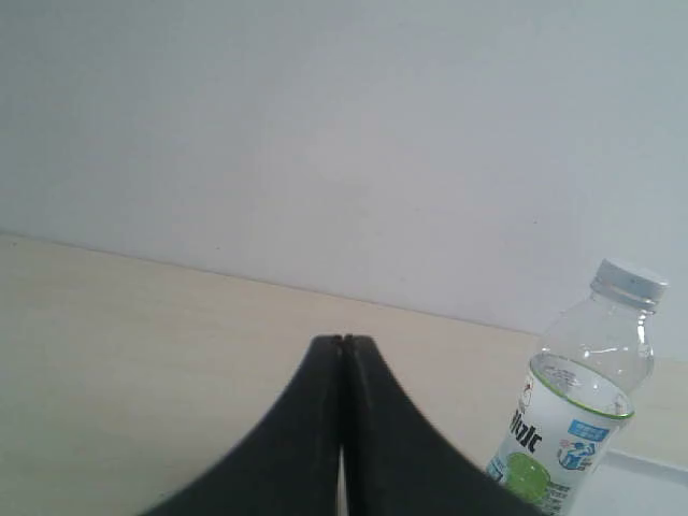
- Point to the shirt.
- shirt not visible
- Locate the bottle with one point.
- [570, 420]
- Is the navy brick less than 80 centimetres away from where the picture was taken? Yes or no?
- not in this picture
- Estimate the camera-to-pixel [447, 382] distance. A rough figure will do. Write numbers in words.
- sixty centimetres
